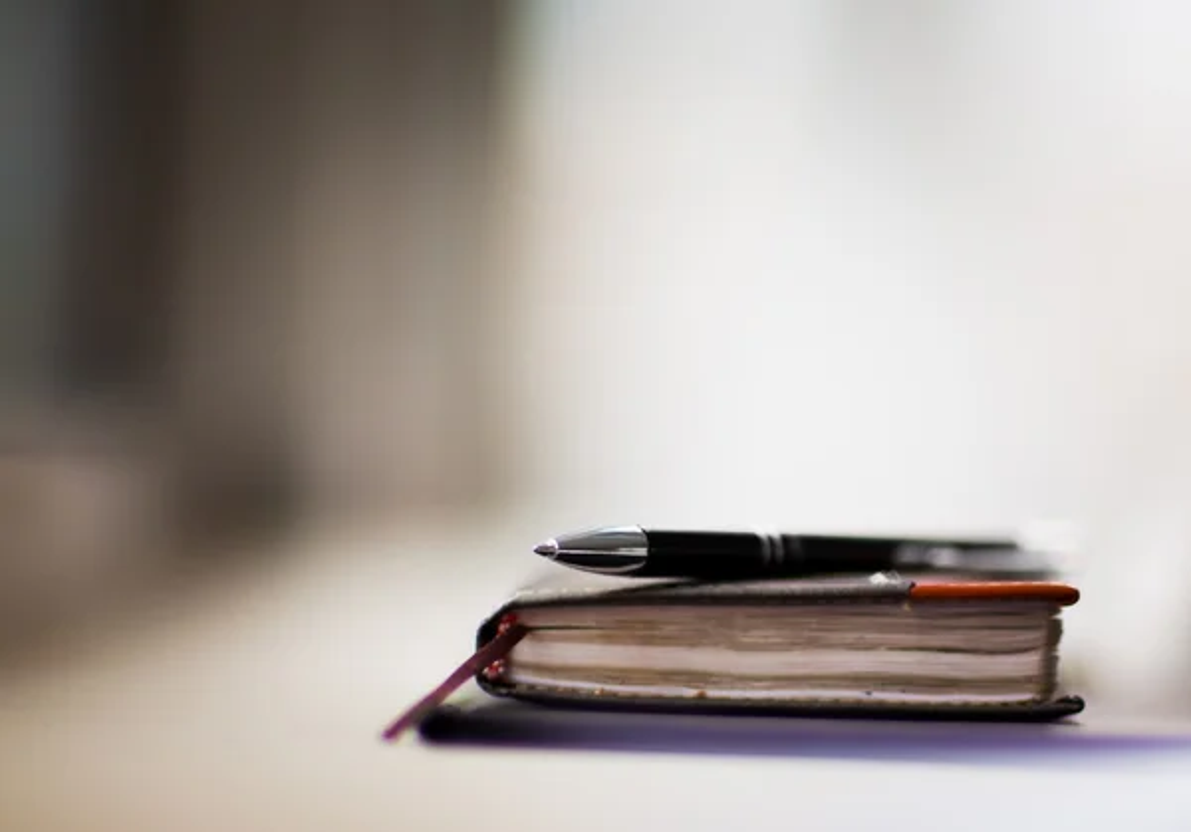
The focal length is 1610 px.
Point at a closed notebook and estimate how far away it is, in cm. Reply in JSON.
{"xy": [787, 648], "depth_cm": 28.7}
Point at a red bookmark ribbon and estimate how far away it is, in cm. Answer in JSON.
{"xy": [459, 678], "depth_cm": 28.7}
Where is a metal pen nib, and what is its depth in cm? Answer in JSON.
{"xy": [600, 551], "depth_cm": 29.3}
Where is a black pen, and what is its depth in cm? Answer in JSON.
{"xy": [785, 554], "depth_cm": 32.9}
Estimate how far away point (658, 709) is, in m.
0.287
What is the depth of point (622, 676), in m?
0.290
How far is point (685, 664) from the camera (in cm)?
28.9
